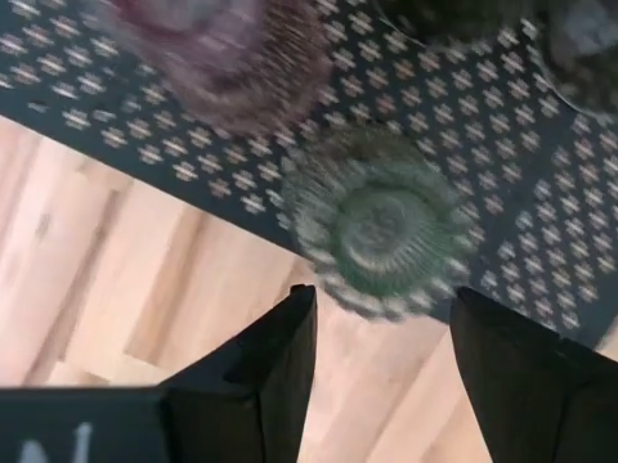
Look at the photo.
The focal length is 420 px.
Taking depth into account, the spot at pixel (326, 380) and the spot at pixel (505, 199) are 9 in apart.
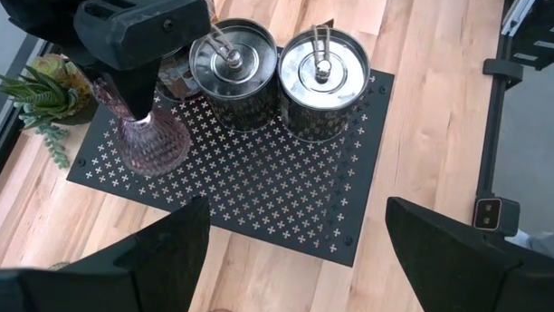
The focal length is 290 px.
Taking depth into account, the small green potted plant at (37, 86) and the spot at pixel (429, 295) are 19 in apart.
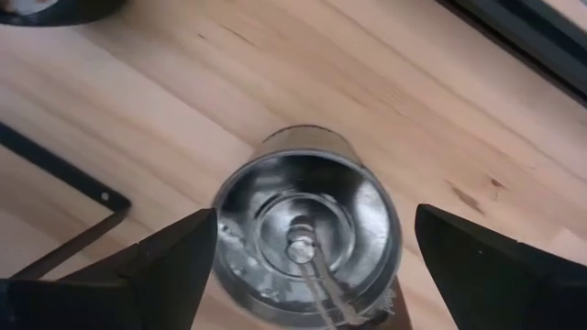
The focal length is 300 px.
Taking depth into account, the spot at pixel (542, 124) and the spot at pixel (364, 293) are 6 in apart.
